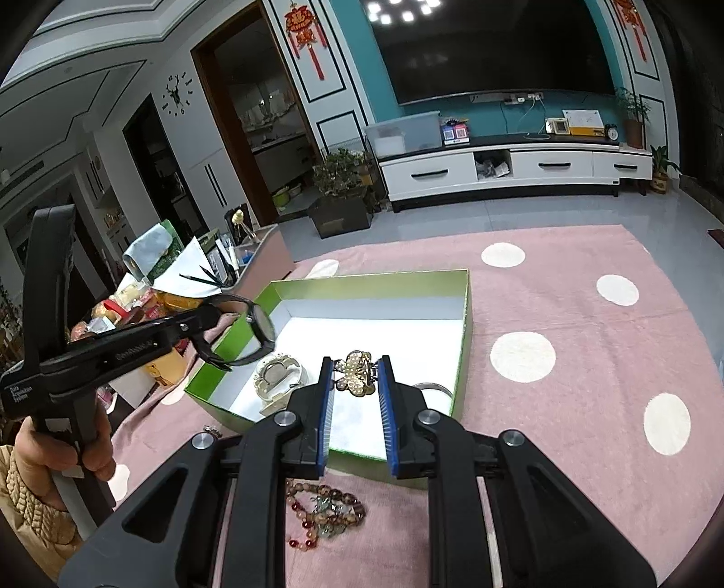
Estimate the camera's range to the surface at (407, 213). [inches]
70.5 in.
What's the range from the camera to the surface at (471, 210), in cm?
I'd estimate 156.7 cm.
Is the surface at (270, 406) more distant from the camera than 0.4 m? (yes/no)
no
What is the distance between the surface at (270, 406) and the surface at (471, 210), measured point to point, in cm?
Close to 164.0 cm.
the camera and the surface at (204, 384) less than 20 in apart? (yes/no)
yes
